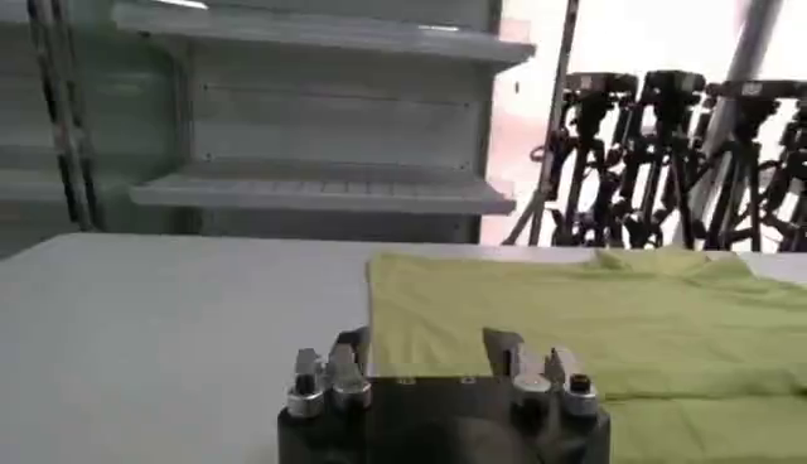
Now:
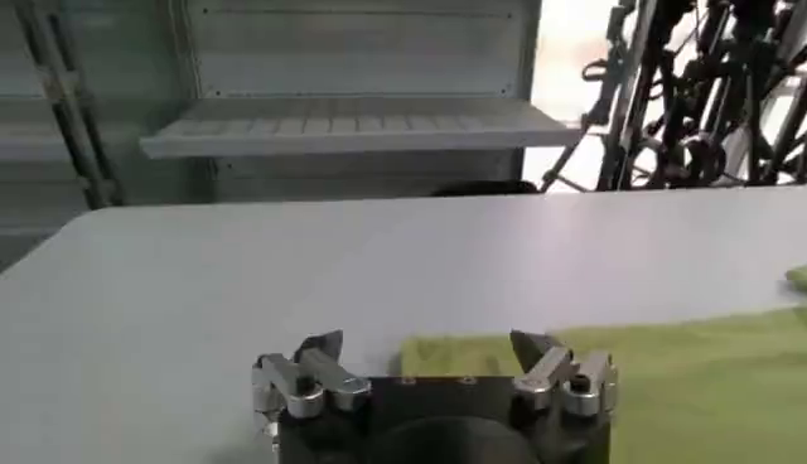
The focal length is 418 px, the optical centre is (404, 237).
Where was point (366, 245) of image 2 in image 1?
[270, 267]
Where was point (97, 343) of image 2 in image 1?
[45, 313]
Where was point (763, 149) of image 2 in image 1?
[697, 230]
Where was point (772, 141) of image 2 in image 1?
[706, 224]
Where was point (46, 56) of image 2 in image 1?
[60, 114]
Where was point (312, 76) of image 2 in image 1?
[293, 145]
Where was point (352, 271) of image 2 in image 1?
[250, 283]
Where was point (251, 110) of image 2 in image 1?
[234, 170]
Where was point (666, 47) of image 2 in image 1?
[596, 136]
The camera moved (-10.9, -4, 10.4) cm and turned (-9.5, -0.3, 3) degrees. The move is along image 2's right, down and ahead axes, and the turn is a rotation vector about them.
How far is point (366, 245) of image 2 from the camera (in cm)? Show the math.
Same point in image 1: (270, 267)
Lens distortion: small
With the camera's turn undone = (270, 267) rotated by (9.5, 0.3, -3) degrees = (272, 204)
Parallax in x = 272 − 366 = -94 px
Pixels from centre = 272 − 404 = -132 px
Depth = (focal length × move right − pixels from centre × move ahead) ÷ parallax = (418 × (-10.9) − (-132) × 10.4) ÷ (-94) = (-4556.2 − (-1372.8)) ÷ (-94) = -3183.4 ÷ (-94) = 33.9 cm
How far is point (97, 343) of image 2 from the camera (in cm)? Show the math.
Same point in image 1: (45, 313)
Lens distortion: small
With the camera's turn undone = (45, 313) rotated by (9.5, 0.3, -3) degrees = (58, 261)
Parallax in y = 261 − 343 = -82 px
Pixels from centre = 261 − 237 = 24 px
Depth = (focal length × move down − pixels from centre × move ahead) ÷ parallax = (418 × (-4) − 24 × 10.4) ÷ (-82) = (-1672 − 249.6) ÷ (-82) = -1921.6 ÷ (-82) = 23.4 cm
